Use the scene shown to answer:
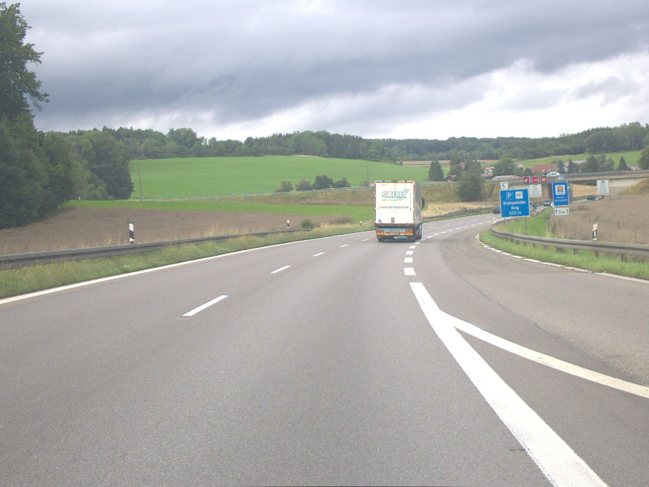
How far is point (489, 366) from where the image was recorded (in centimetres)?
1459

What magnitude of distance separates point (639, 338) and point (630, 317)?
358 centimetres

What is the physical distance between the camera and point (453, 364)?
1465 cm

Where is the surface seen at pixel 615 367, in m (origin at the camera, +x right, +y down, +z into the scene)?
(3.04, 1.29, 14.48)

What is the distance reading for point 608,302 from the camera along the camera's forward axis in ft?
82.7

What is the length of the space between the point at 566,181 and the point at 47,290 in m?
28.3

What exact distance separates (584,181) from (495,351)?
3701cm

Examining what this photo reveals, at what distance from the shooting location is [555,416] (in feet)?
35.6

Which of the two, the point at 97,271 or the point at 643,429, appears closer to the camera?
the point at 643,429

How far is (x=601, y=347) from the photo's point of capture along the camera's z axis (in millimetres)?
16816

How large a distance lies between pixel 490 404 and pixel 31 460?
4.34 m

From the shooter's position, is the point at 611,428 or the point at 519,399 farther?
the point at 519,399

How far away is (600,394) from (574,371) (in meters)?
1.75

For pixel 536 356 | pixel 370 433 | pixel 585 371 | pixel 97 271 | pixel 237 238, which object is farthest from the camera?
pixel 237 238

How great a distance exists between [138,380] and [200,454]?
4.21 metres

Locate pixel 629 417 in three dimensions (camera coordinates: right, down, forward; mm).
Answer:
(2387, 1350, 10847)

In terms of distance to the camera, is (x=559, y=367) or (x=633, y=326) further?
(x=633, y=326)

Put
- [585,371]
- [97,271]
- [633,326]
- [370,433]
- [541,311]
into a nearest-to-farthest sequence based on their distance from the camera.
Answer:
[370,433] < [585,371] < [633,326] < [541,311] < [97,271]

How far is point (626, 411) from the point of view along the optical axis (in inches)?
441

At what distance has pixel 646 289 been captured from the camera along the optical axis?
29493 millimetres

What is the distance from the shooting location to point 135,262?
40.1 metres

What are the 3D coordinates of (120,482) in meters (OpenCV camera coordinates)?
(-1.18, 1.38, 8.07)

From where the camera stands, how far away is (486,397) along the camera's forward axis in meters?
12.0
